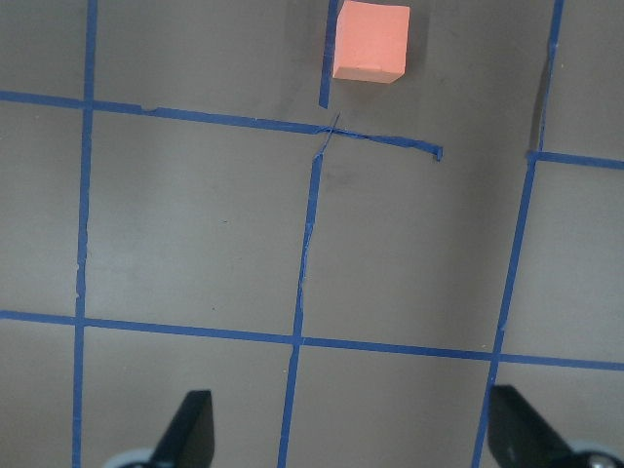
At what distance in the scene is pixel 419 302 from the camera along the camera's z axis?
0.523 meters

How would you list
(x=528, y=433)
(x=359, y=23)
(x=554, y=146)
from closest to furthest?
(x=528, y=433) → (x=359, y=23) → (x=554, y=146)

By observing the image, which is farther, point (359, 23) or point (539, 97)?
point (539, 97)

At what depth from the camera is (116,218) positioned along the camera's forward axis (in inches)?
19.37

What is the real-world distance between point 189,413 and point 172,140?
1.315 feet

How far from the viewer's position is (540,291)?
52.7 centimetres

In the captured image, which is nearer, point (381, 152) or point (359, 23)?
point (359, 23)

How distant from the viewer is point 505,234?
0.514m

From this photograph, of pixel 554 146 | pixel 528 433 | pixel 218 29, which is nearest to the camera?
pixel 528 433

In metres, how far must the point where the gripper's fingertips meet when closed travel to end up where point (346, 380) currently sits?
0.392

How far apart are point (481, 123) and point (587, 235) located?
0.596 feet

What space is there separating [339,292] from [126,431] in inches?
11.89

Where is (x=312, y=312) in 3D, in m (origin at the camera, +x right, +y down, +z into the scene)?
(-0.001, 0.088, 0.519)

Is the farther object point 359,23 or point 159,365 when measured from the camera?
point 159,365

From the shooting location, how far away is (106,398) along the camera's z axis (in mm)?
525

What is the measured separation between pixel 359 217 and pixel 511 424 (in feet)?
1.254

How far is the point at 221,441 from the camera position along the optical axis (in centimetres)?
54.0

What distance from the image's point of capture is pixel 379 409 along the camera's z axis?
542 millimetres

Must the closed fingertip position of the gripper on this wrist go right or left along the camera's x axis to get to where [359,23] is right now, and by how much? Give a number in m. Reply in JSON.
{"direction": "right", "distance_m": 0.030}

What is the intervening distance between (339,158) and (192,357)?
0.924 feet

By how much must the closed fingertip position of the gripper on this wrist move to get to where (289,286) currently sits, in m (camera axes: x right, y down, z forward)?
(-0.040, 0.000, 0.353)

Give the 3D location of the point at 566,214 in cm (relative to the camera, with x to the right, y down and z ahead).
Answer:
(28.8, -2.3, 51.3)

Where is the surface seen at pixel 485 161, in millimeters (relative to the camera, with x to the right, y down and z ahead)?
(189, -82, 499)

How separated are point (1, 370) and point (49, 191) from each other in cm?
21.7

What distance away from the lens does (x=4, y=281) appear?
498mm

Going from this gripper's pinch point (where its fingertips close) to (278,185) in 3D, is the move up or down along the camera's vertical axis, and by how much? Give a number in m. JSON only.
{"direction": "up", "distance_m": 0.112}

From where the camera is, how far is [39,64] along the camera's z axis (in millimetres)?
463
